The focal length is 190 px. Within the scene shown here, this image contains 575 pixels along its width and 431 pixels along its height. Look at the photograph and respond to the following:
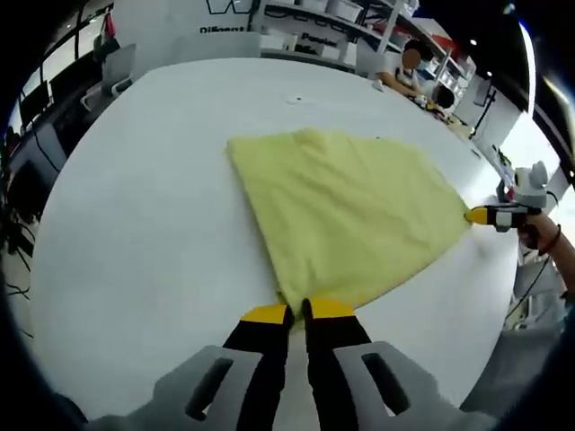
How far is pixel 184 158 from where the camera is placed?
0.617 ft

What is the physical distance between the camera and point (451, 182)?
1.023 ft

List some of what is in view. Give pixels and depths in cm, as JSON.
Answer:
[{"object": "yellow garment", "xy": [346, 210], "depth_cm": 17.8}, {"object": "white table", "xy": [144, 233], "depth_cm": 12.9}]

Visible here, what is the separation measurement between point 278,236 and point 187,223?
0.262ft

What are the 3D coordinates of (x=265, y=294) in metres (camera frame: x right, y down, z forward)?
(-0.019, 0.056, 0.128)

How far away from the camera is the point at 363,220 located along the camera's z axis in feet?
0.579

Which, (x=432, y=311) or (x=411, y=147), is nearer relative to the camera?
(x=432, y=311)

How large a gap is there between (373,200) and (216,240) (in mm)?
162

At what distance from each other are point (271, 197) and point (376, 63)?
156.3 centimetres

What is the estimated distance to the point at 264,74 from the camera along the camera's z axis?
1.445 feet

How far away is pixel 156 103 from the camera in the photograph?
10.42 inches

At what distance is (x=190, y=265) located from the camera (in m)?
0.126

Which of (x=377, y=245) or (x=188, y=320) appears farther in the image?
(x=377, y=245)

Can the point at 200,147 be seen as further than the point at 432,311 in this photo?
Yes

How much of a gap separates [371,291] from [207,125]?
28.5 centimetres

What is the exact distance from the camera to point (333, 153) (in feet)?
0.743

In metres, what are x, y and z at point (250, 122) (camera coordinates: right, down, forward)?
(-0.062, -0.137, 0.254)

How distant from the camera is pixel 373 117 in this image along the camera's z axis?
39.1 centimetres
